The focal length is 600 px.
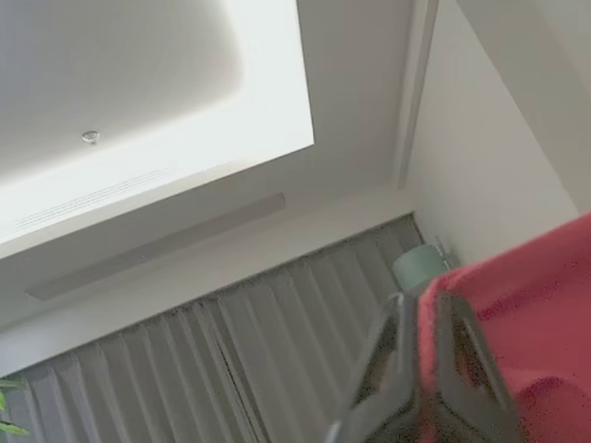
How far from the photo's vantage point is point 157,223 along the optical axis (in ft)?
11.34

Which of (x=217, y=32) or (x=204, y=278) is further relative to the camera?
(x=204, y=278)

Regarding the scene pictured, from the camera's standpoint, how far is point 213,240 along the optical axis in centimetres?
387.6

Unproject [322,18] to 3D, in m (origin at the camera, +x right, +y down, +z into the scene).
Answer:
(0.121, -0.824, 2.534)

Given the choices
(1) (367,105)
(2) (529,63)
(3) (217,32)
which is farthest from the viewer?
(1) (367,105)

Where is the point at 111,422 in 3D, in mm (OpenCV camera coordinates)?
(-1020, 1149, 3591)

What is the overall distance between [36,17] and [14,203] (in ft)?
3.69

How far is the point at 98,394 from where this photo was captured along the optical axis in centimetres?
365.4

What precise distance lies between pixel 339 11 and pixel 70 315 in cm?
240.0

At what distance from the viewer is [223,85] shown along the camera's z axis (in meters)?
2.84

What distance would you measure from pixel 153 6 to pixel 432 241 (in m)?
2.10

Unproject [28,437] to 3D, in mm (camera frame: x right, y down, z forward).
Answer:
(-1457, 1208, 3584)

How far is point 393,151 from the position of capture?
363.5 cm

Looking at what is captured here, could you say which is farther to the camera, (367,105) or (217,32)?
(367,105)

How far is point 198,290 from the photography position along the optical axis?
3797mm

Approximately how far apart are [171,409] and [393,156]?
198.2cm

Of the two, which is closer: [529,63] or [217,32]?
[529,63]

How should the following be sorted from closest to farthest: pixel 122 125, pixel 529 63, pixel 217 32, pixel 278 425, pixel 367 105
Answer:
pixel 529 63
pixel 217 32
pixel 122 125
pixel 367 105
pixel 278 425

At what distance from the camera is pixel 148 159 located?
3141 millimetres

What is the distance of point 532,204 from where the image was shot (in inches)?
85.30

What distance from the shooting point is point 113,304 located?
380.0 centimetres

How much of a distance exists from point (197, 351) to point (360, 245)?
3.891ft

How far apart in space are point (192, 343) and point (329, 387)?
861mm
